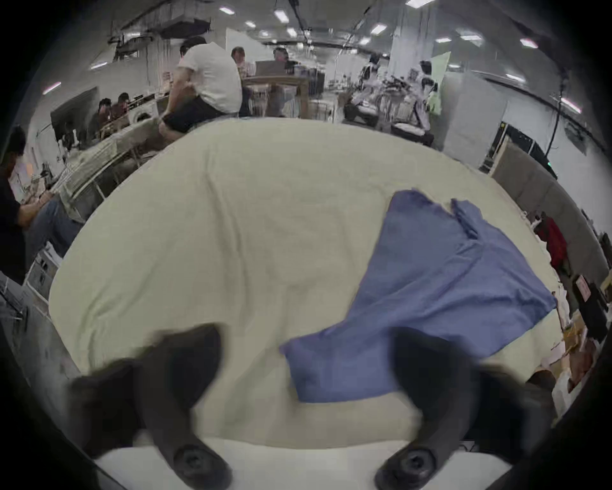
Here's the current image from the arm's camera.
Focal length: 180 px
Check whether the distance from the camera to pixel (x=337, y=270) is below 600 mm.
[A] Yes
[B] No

A

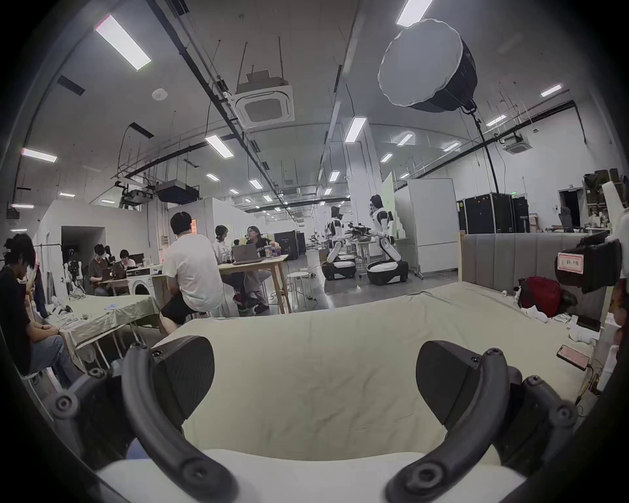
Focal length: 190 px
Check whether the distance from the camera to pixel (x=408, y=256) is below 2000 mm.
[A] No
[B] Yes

A

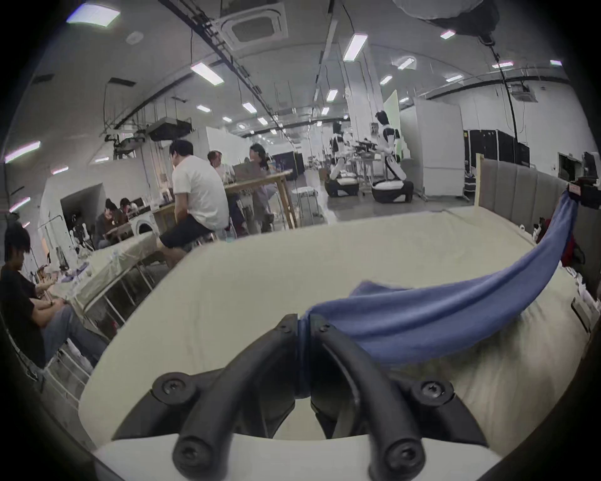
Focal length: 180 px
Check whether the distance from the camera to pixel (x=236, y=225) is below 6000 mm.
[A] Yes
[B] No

A

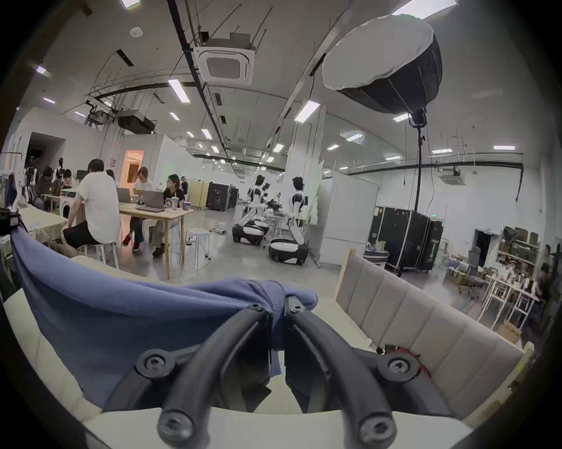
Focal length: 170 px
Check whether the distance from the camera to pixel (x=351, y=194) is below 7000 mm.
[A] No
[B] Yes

B

